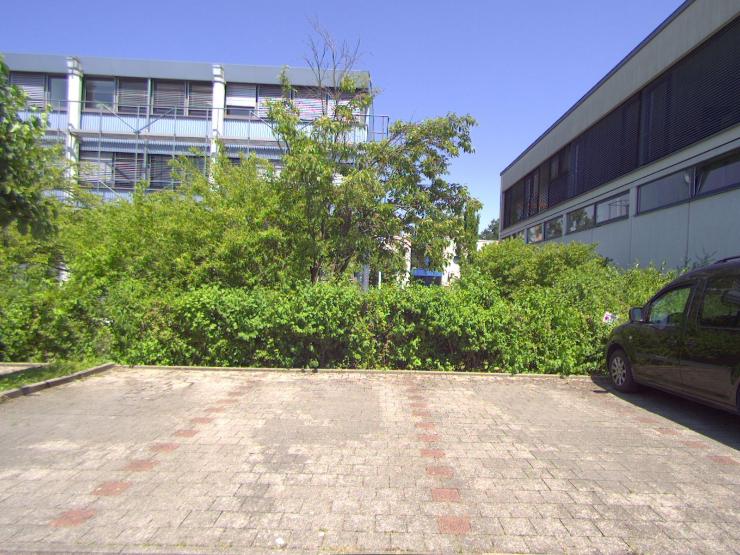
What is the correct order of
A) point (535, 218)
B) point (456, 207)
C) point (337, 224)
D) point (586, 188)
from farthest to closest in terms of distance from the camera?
point (535, 218) → point (586, 188) → point (456, 207) → point (337, 224)

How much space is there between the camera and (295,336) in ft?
26.1

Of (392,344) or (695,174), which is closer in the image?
(392,344)

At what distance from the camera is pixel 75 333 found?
8.09 m

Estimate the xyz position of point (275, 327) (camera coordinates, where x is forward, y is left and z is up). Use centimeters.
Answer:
(780, 160, -82)

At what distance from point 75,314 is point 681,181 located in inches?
688

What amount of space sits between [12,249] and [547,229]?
2215 centimetres

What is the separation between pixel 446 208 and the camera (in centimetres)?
1116

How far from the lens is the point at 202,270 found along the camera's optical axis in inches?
344

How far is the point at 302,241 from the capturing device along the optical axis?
8.79 metres

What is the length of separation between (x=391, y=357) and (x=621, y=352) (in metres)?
3.69

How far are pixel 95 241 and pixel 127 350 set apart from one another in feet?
11.2

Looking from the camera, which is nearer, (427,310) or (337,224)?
(427,310)

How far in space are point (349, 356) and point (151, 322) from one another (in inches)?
137

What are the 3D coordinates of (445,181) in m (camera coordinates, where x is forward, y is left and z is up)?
(11.42, -1.91, 2.33)

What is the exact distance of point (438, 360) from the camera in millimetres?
8347

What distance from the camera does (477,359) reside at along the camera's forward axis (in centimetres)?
836

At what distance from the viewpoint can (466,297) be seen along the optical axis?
26.4 feet

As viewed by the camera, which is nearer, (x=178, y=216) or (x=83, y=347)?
(x=83, y=347)

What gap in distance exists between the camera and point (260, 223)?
10.6 metres

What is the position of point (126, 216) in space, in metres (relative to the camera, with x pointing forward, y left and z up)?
(9.90, 5.19, 1.25)

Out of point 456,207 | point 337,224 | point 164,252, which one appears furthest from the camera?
point 456,207

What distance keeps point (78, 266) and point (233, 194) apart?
3.40 m
